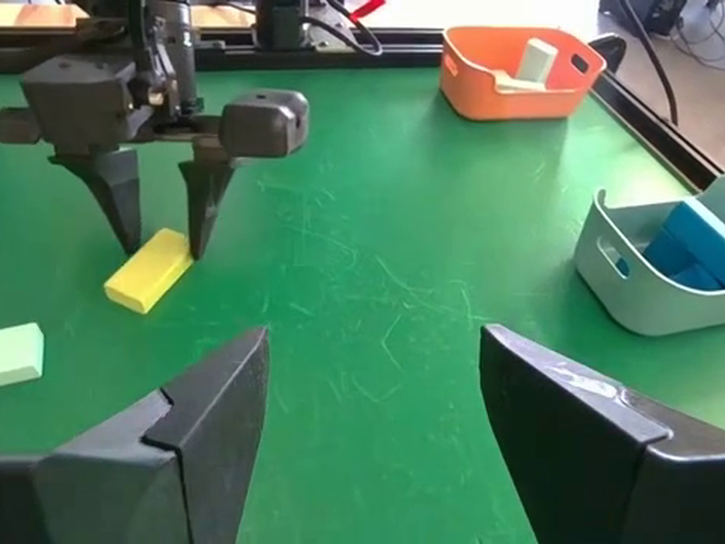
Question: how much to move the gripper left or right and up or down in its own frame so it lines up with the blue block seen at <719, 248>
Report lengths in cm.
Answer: right 24.3, then down 4.6

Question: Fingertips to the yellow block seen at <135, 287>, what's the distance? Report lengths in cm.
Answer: 24.1

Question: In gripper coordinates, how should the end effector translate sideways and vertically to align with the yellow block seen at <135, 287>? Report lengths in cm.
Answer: left 13.8, then down 6.4

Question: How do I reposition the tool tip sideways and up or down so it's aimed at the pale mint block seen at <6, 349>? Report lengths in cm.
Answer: left 19.5, then down 8.3

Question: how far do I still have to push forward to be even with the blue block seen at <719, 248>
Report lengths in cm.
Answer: 21.2

